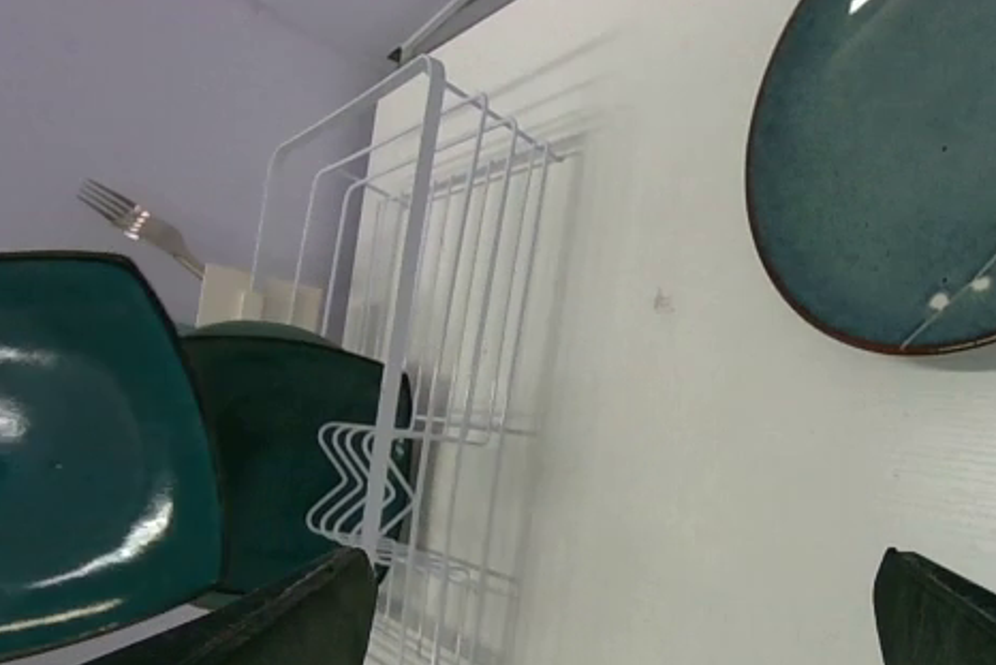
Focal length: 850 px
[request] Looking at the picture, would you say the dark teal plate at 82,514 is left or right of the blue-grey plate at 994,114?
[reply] Left.
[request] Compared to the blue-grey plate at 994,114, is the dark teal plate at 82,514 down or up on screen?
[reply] Down.
